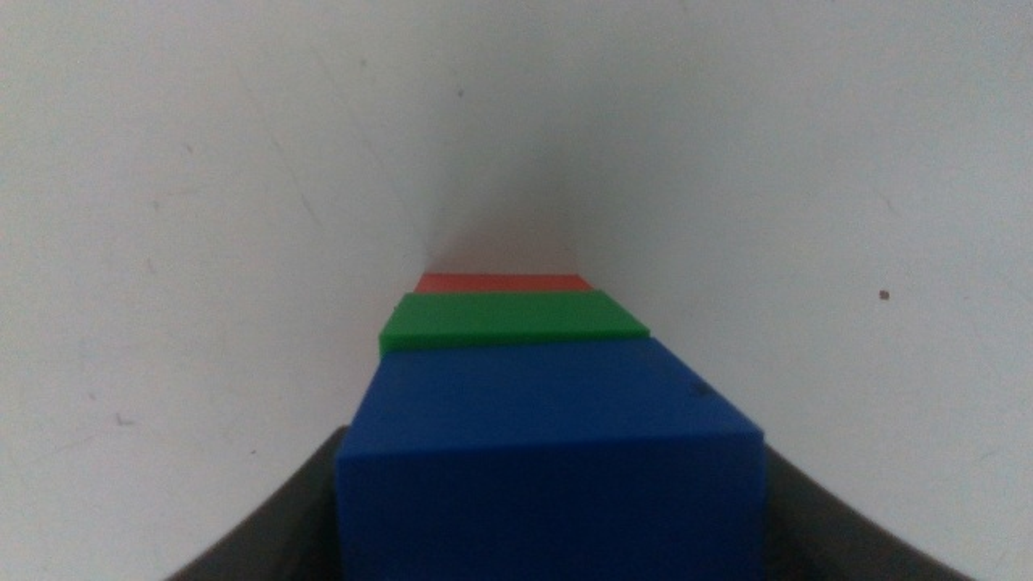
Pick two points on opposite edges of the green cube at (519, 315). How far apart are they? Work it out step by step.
Real span ≈ 6.0 cm
Endpoints: (386, 324), (623, 309)
Apparent span = sqrt((623 - 386)^2 + (324 - 309)^2) = 237 px
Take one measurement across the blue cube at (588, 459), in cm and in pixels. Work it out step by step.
Real span ≈ 5.7 cm
Endpoints: (336, 459), (762, 459)
Apparent span = 762 - 336 = 426 px
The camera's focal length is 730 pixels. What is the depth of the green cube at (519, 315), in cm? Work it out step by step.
Depth = focal length * real span / apparent span = 730 * 6.0 / 237 = 18.5 cm
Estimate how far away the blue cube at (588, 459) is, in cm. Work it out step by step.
Depth = focal length * real span / apparent span = 730 * 5.7 / 426 = 9.8 cm
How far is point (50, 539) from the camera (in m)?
0.235
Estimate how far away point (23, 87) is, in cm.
21.4
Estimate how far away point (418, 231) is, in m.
0.228
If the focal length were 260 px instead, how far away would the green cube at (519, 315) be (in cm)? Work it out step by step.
Depth = focal length * real span / apparent span = 260 * 6.0 / 237 = 6.6 cm
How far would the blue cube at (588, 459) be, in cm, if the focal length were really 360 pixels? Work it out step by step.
Depth = focal length * real span / apparent span = 360 * 5.7 / 426 = 4.8 cm
